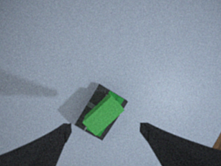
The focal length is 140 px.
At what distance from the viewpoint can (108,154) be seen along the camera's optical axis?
29.2 cm

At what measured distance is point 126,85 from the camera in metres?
0.29

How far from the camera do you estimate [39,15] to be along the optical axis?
10.53 inches

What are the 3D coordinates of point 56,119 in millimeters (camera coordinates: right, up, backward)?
(-114, -78, -280)

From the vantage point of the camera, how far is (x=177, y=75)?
0.30 metres

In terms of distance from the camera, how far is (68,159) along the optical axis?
0.938ft

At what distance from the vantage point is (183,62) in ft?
0.97

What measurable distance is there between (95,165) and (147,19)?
352mm

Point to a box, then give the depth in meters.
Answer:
[92, 103], 0.263 meters

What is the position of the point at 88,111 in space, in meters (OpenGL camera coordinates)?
(-0.041, -0.054, -0.263)

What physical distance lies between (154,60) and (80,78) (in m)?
0.16

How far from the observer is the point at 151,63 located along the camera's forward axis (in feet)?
0.95

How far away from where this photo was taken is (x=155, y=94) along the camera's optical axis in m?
0.29

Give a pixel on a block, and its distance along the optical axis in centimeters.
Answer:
(103, 114), 22.1 centimeters
